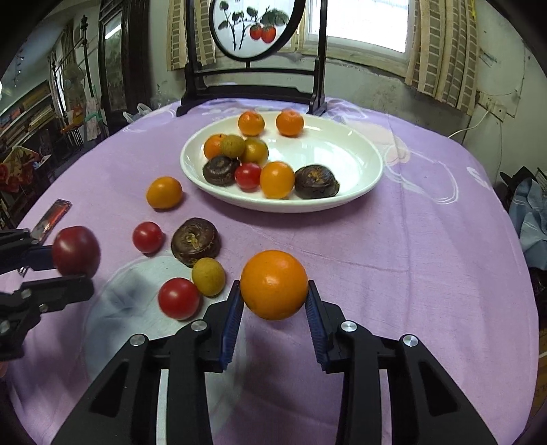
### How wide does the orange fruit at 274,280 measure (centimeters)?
3.6

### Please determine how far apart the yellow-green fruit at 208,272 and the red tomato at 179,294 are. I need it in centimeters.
2.6

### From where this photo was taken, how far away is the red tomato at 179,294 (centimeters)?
12.7

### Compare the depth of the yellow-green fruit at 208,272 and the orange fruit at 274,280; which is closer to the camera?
orange fruit

